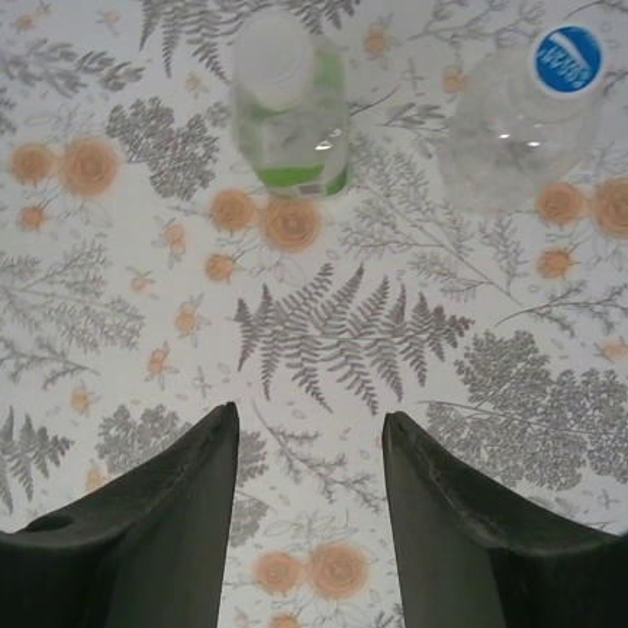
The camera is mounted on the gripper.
the green bottle @ (287, 109) forward separation from the jaw tips along the gripper's pointing direction: 16cm.
camera-to-blue cap @ (567, 60) distance: 21cm.
tool tip to the pale cap @ (273, 50): 15cm.
the green bottle @ (287, 109) lateral displacement from the gripper axis: Left by 1cm.
